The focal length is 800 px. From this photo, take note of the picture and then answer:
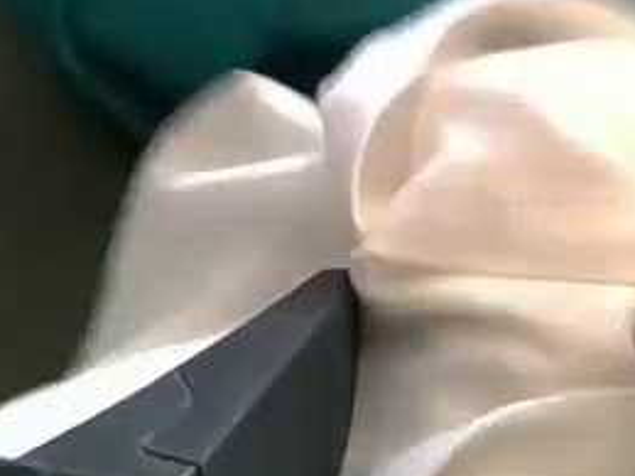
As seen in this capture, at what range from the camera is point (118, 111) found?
0.140 meters

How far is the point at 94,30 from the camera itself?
14.0 cm

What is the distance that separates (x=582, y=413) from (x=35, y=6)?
110mm

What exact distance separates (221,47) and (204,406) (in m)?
0.087

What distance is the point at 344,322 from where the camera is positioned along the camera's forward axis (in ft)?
0.317

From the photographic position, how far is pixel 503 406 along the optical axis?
93 millimetres

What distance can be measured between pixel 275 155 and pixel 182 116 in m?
0.026

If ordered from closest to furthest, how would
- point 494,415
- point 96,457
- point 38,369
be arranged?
1. point 96,457
2. point 494,415
3. point 38,369

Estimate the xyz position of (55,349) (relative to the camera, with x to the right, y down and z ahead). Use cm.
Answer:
(-3.7, 1.6, 12.5)

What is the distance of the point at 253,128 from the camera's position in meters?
0.128

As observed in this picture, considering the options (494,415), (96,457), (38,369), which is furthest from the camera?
(38,369)

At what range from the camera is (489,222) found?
9.6 cm

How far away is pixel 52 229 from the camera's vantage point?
5.17 inches

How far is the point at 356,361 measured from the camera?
0.341ft

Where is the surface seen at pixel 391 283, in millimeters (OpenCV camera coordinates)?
(9, 6, 99)

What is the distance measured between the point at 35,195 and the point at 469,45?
0.235 ft

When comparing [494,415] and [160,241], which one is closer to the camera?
[494,415]

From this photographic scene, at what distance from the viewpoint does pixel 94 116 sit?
13.9cm

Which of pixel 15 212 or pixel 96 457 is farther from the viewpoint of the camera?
pixel 15 212

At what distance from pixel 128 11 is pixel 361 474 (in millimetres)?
88

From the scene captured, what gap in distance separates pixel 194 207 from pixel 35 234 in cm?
2.6

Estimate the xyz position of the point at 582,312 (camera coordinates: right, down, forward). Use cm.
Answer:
(3.2, 0.9, 9.3)

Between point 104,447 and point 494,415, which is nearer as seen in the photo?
point 104,447
